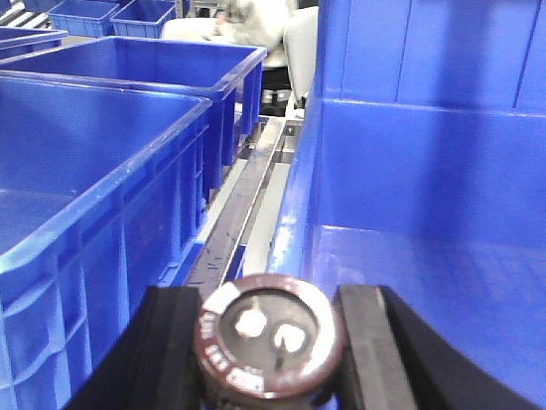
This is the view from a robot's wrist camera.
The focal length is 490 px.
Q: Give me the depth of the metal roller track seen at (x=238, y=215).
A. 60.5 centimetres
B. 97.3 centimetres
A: A
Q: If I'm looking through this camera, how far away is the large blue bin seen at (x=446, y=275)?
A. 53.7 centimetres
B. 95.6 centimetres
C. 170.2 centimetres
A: A
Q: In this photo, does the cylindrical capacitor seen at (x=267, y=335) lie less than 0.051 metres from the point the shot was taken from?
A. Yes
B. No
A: B
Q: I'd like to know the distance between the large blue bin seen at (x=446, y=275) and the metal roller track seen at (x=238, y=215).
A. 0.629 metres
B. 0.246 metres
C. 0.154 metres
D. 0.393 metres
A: B
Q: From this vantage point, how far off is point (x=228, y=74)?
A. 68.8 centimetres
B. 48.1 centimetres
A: A
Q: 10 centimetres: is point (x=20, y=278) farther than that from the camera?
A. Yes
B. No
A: A
